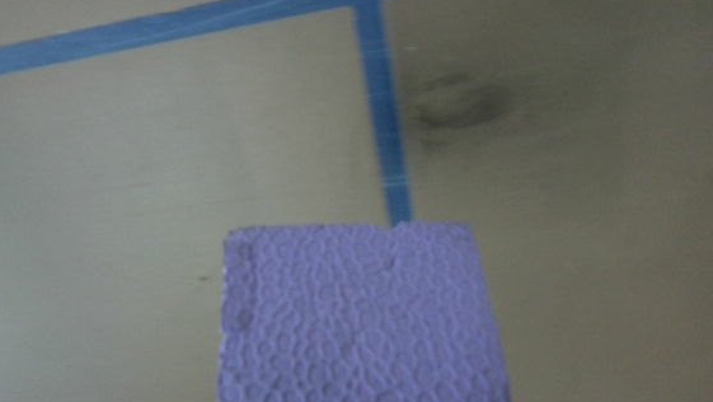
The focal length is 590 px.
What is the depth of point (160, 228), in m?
0.250
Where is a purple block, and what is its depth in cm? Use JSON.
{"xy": [364, 377], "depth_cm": 10.6}
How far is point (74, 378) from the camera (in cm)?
30.7
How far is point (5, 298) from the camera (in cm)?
28.2
